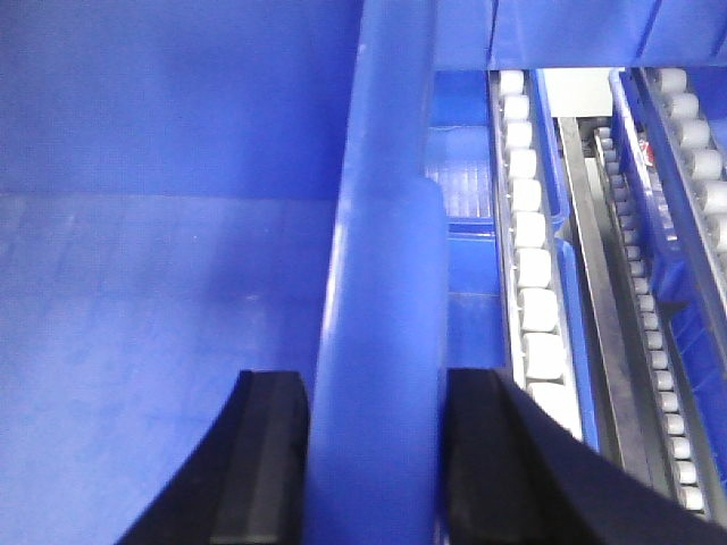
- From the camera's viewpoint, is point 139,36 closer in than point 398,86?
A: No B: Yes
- A
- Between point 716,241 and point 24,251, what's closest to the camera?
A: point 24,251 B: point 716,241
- A
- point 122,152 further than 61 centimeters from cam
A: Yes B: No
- B
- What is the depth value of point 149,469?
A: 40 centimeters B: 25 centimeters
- B
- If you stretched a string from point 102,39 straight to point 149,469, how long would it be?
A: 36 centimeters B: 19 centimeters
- B
